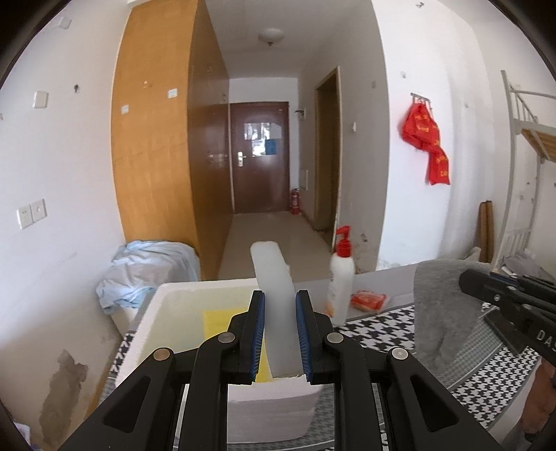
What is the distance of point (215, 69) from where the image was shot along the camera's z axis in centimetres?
172.5

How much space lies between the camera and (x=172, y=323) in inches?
9.29

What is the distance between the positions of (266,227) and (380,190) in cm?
200.0

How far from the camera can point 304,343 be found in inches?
3.33

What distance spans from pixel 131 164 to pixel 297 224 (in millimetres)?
2513

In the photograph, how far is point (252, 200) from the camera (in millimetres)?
3809

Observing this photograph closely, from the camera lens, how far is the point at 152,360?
0.06 metres

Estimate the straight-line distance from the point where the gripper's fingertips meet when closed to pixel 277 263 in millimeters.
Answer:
26

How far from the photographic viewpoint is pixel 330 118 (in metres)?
2.36

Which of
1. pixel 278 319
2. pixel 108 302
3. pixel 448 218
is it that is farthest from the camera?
pixel 448 218

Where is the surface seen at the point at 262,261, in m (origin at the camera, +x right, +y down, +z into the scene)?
(-0.012, 0.014, 0.149)

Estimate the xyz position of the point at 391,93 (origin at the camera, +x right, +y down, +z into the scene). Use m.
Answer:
(0.737, -0.975, 1.014)

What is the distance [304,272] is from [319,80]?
2.36 meters

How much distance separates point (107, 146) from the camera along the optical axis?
3.160 ft

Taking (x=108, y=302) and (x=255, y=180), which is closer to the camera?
(x=108, y=302)

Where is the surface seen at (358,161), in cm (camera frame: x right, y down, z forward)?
(66.0, -66.6, 161.9)

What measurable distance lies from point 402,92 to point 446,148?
0.58m

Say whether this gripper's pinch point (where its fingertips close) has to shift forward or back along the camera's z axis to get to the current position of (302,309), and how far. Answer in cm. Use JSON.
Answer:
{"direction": "back", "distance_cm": 2.8}

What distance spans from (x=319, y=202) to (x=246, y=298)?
269.2 centimetres

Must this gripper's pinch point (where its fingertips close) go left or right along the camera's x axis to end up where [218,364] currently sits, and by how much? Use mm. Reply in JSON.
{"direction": "left", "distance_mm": 21}

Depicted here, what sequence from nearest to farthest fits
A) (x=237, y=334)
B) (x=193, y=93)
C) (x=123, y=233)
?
(x=237, y=334) → (x=193, y=93) → (x=123, y=233)

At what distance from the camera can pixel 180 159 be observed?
1.14 metres

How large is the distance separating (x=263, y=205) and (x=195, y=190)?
2576 millimetres

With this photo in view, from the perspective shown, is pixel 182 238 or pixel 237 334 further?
pixel 182 238

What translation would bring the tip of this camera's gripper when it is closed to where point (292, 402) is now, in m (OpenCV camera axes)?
(0.010, 0.091, 0.001)

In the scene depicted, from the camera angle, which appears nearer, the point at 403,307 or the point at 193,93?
the point at 403,307

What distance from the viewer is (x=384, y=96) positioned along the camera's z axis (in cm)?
107.1
